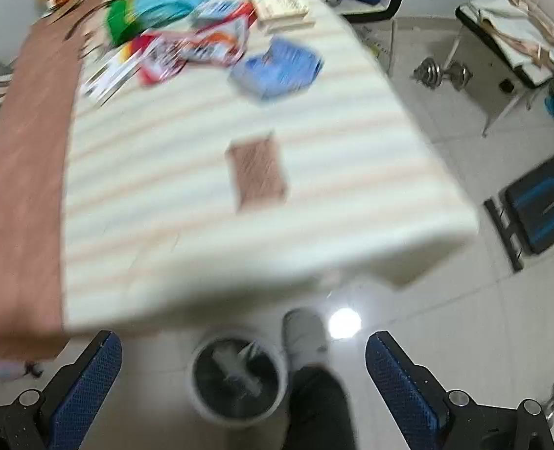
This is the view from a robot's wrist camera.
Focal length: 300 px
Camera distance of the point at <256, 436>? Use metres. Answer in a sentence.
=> From where the picture was taken, the point at <256, 436> is about 0.81 m away.
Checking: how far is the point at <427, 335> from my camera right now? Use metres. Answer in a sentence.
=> The point at <427, 335> appears at a camera distance of 0.87 m.
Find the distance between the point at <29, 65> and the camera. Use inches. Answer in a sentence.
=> From the lens, the point at <29, 65> is about 18 in away.
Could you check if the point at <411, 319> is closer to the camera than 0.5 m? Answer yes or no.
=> No
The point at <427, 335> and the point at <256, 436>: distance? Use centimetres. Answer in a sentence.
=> A straight line from the point at <427, 335> to the point at <256, 436> would be 66 cm long.
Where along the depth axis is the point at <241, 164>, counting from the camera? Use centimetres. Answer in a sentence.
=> The point at <241, 164> sits 30 cm from the camera.
